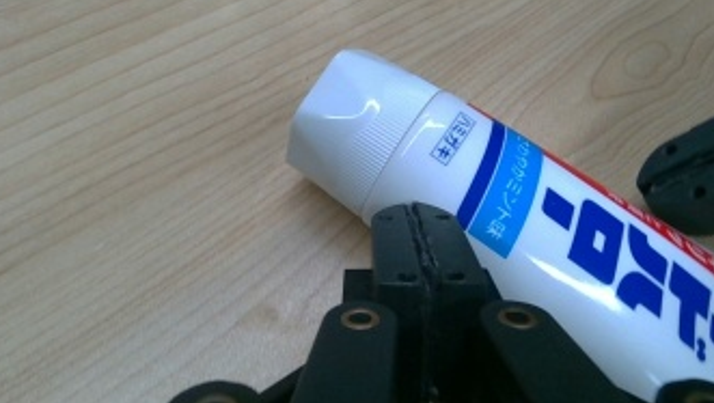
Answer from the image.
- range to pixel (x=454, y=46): 170 mm
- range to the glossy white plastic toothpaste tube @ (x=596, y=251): 102 mm
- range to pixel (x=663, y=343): 97 mm
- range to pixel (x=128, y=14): 166 mm
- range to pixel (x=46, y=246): 125 mm
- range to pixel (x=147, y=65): 156 mm
